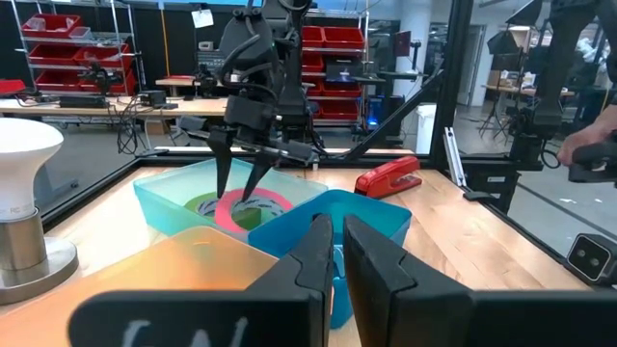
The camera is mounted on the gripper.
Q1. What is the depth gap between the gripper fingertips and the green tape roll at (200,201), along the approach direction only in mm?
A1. 369 mm

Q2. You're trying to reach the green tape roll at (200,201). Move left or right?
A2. Left

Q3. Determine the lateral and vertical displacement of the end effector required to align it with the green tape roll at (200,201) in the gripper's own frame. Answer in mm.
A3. 194 mm to the left; 157 mm down

